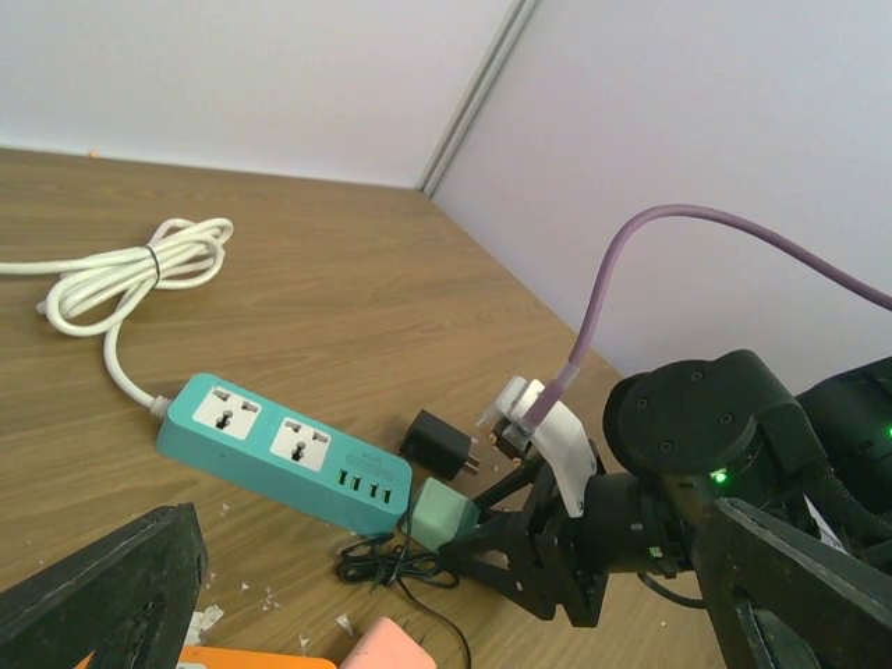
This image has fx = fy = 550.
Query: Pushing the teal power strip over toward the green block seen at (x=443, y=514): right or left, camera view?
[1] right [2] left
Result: [1]
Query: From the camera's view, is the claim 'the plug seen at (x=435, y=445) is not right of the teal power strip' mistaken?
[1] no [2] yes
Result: [2]
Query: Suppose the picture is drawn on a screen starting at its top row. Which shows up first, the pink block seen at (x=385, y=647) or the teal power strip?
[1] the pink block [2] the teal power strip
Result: [2]
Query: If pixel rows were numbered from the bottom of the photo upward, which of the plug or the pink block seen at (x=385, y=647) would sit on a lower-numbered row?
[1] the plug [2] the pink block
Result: [2]
